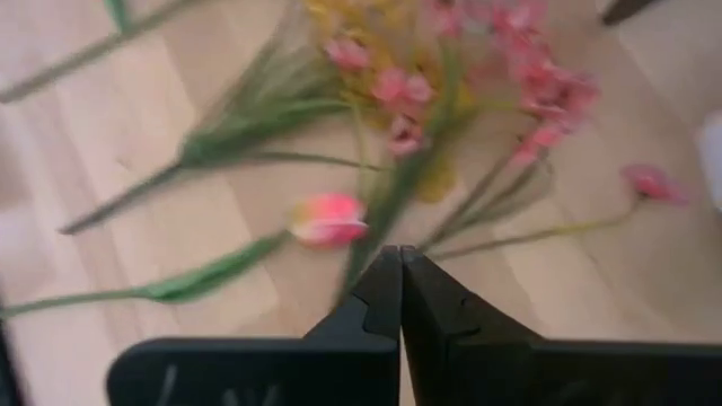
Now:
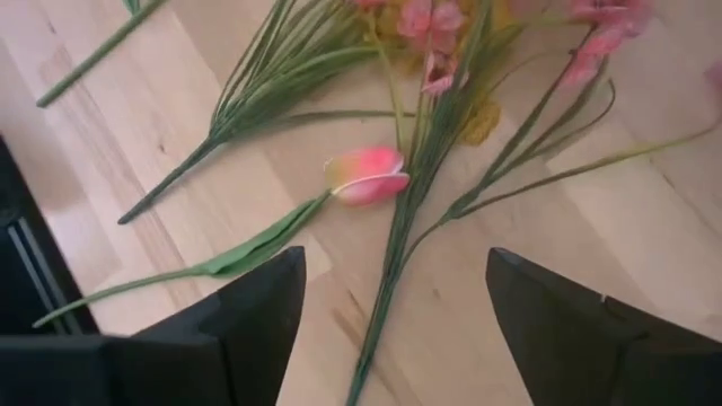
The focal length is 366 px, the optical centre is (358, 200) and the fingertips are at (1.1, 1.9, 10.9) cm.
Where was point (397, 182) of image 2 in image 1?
[355, 230]
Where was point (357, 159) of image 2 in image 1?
[319, 203]
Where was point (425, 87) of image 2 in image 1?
[391, 146]
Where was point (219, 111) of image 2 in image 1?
[190, 136]
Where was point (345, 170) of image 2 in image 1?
[306, 212]
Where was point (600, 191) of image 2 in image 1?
[534, 261]
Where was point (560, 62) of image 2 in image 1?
[509, 142]
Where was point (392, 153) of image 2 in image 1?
[353, 202]
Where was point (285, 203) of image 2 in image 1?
[243, 235]
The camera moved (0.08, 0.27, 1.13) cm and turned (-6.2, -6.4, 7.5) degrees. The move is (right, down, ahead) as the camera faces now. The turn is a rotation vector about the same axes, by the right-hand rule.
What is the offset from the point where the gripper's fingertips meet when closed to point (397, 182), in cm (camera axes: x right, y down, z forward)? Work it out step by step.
Same point in image 1: (355, 230)
Lens distortion: small
Corrected for the turn = (355, 230) rotated by (6.2, 6.4, -7.5) degrees = (397, 188)
Disparity in y = 188 - 182 = 6 px, too small to triangulate
Depth ≈ 20.2 cm
Right of the camera = (x - centre x) × depth / focal length = (397 - 358) × 20.2 / 366 = 2.2 cm
Down from the camera = (y - centre y) × depth / focal length = (182 - 200) × 20.2 / 366 = -1.0 cm
From the fingertips = (right, down, depth) - fingertips = (2.2, -1.0, 20.2) - (1.1, 1.9, 10.9) = (1.1, -2.9, 9.3) cm
Between the fingers? no
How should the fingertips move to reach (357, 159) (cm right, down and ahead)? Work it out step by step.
Same point in image 1: (319, 203)
Lens distortion: small
Corrected for the turn = (319, 203) rotated by (6.2, 6.4, -7.5) degrees = (358, 166)
Disparity in y = 166 - 159 = 7 px, too small to triangulate
Depth ≈ 20.4 cm
Right of the camera = (x - centre x) × depth / focal length = (357 - 358) × 20.4 / 366 = -0.1 cm
Down from the camera = (y - centre y) × depth / focal length = (159 - 200) × 20.4 / 366 = -2.3 cm
From the fingertips = (right, down, depth) - fingertips = (-0.1, -2.3, 20.4) - (1.1, 1.9, 10.9) = (-1.2, -4.2, 9.5) cm
Between the fingers? no
